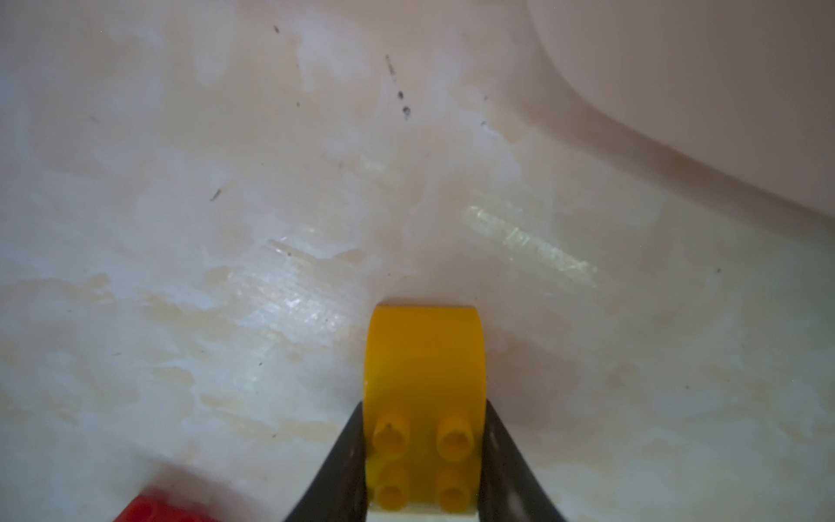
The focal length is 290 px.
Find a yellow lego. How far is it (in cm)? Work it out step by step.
Pixel: (424, 390)
Opposite edges: (362, 407), (484, 411)
Apparent size = √((484 - 362)² + (411 - 407)²) = 122 px
Real size ≈ 3.1 cm
Distance = focal length · real size / apparent size = 290 · 3.1 / 122 = 7.4 cm
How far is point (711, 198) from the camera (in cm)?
7.9
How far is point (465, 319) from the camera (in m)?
0.08
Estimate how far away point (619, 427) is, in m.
0.10
